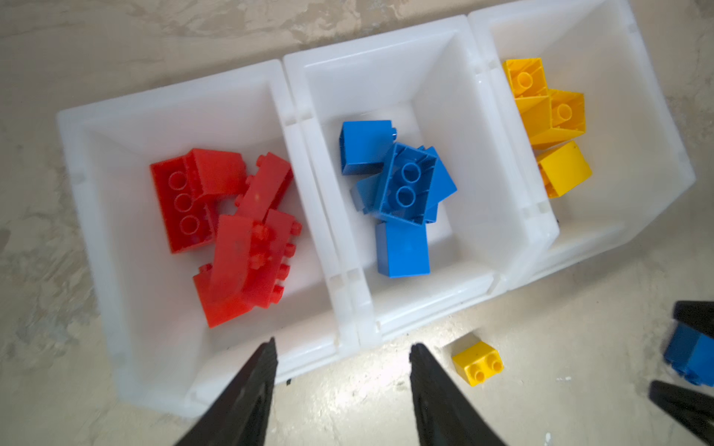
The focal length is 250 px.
Question: Which border of the frame, left or right, lies furthest from the yellow lego located at [477, 363]?
A. left B. right
Answer: A

Question: If only the left half of the picture were blacked out, would the yellow lego located at [477, 363] be mostly blacked out too?
A. no B. yes
Answer: A

